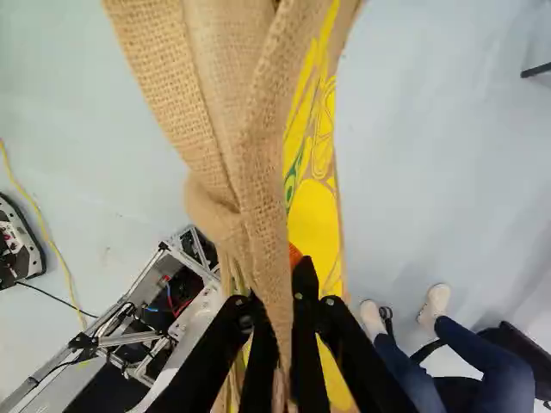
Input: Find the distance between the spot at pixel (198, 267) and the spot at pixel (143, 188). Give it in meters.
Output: My estimate is 0.770 meters.
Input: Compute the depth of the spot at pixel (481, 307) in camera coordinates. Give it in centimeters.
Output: About 122.1 centimeters from the camera.
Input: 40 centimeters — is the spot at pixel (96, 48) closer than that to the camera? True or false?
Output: False
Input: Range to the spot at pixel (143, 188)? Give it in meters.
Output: It's roughly 1.077 meters from the lens.
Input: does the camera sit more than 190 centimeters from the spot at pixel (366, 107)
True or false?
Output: False
